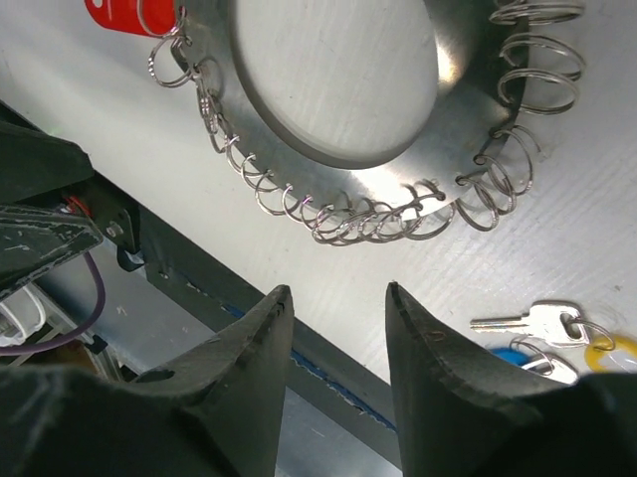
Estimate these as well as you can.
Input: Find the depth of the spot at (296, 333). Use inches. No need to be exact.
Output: 13 in
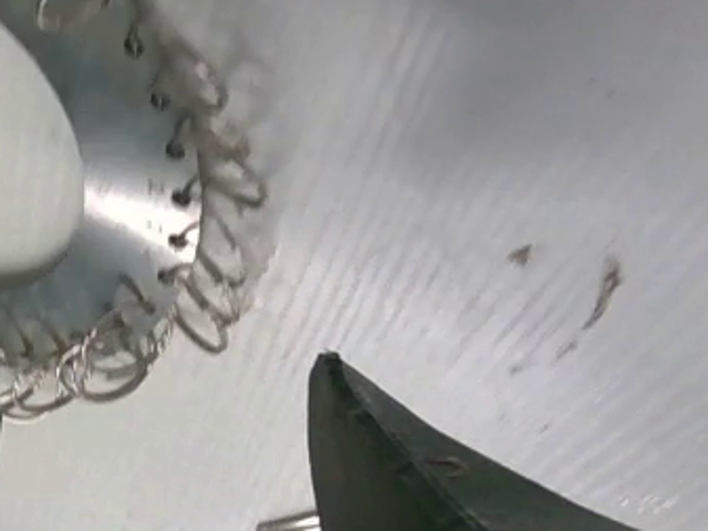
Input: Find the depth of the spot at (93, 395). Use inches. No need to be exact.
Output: 9 in
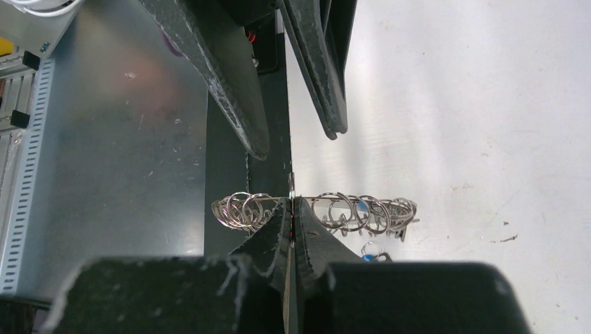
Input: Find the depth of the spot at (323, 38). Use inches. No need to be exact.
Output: 4 in
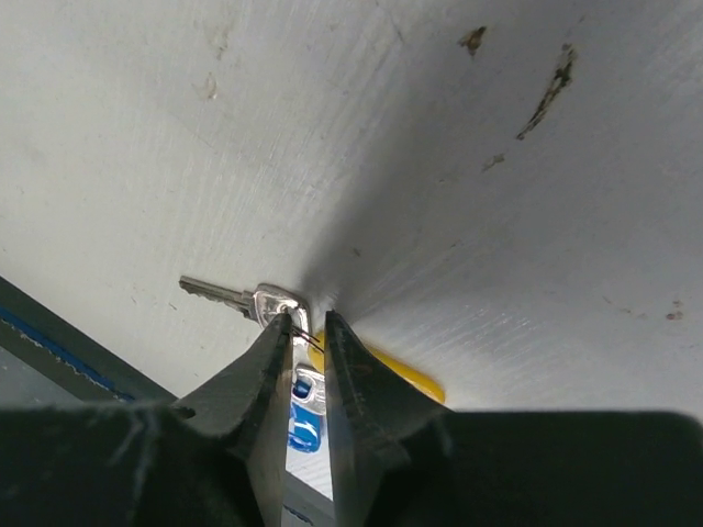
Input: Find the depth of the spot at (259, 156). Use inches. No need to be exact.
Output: 5 in
